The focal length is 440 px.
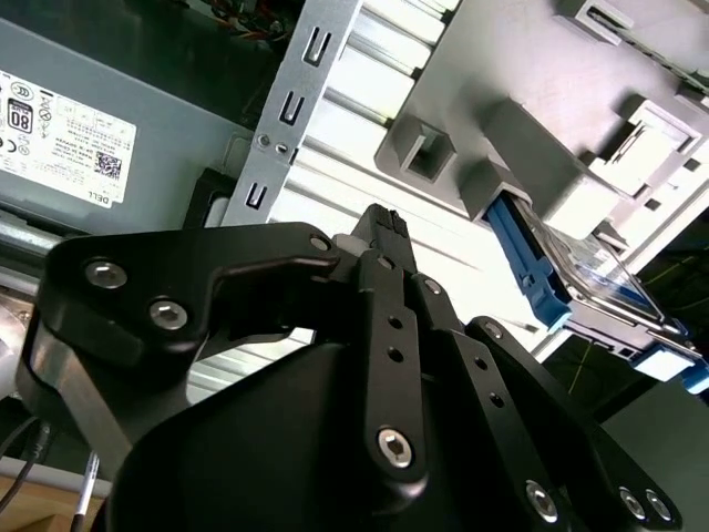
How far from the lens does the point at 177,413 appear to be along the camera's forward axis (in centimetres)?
6.3

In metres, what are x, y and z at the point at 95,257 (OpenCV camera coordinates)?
(-0.045, -0.001, 0.075)

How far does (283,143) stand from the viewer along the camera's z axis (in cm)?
16.0

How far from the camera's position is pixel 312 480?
0.063m

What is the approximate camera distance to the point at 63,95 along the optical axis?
164 mm

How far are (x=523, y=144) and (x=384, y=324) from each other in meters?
0.219

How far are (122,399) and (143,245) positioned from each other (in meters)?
0.030

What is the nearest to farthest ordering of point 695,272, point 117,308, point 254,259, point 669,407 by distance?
point 117,308, point 254,259, point 695,272, point 669,407

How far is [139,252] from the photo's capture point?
0.082 m

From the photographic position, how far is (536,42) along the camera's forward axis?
0.293 metres

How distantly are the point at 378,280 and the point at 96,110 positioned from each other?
135 mm

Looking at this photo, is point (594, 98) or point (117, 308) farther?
point (594, 98)

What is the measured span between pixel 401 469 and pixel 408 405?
13 mm

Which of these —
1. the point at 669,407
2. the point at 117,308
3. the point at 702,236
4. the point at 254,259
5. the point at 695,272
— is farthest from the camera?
the point at 669,407

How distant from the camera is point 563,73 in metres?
0.303

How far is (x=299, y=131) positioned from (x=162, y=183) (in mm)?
69

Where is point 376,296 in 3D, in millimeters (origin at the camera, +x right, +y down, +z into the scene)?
(5, 7, 100)

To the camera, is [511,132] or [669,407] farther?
[669,407]

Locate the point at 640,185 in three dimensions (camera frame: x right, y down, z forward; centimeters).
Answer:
(22.6, -6.1, 34.0)

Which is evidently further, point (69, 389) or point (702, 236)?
point (702, 236)

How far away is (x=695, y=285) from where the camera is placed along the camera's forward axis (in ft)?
4.752

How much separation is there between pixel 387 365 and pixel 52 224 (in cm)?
18.4

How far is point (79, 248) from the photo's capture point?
75 mm
